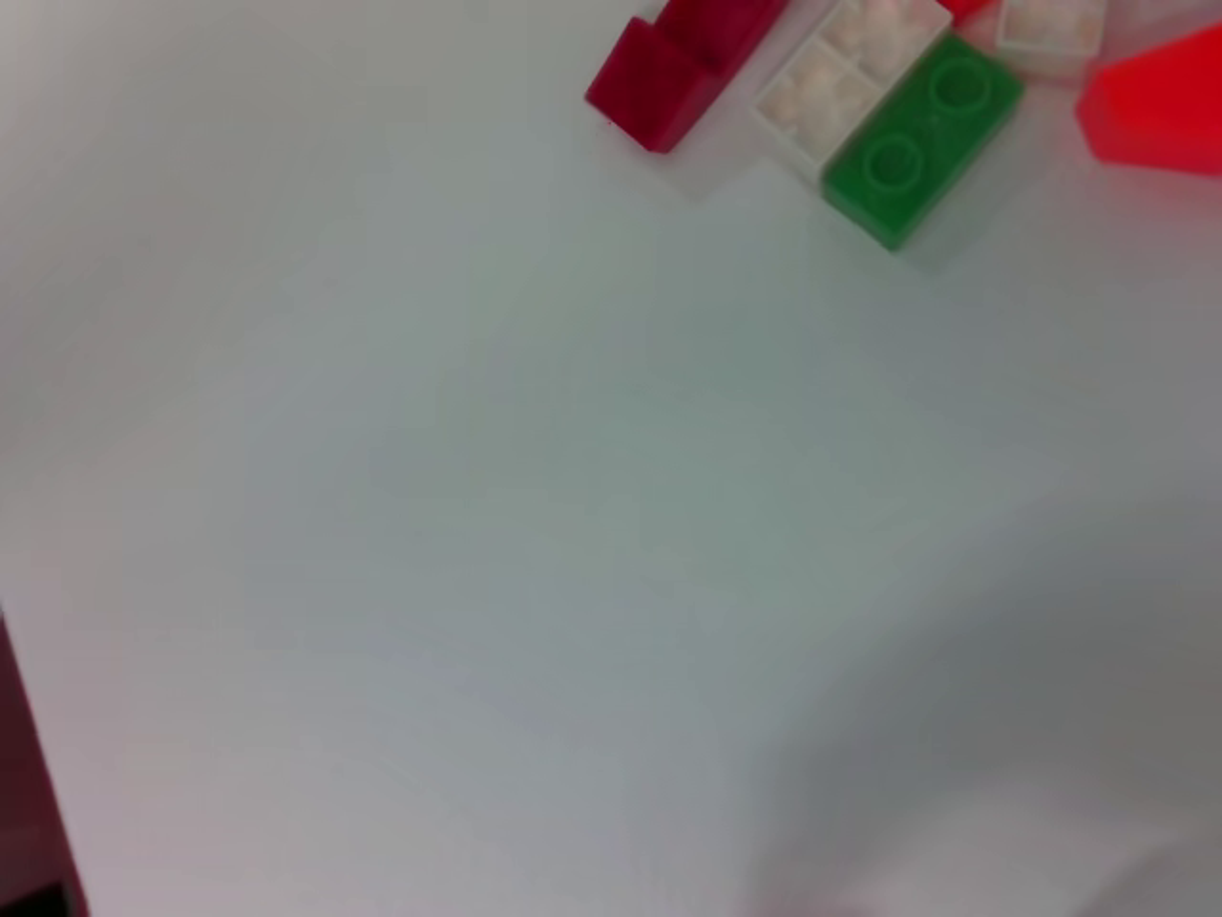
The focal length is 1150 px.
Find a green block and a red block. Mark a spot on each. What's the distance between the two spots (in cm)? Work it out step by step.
Green block: at (923, 138), depth ≈ 18.7 cm
Red block: at (669, 67), depth ≈ 19.3 cm
Gap across the image ≈ 4.3 cm
Depth gap = 19.3 - 18.7 = 0.6 cm
Straight-line distance = √(gap across the image² + depth gap²) = √(4.3² + 0.6²) = 4.3 cm
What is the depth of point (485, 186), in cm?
20.8
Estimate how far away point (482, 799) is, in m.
0.199
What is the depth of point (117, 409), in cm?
21.6
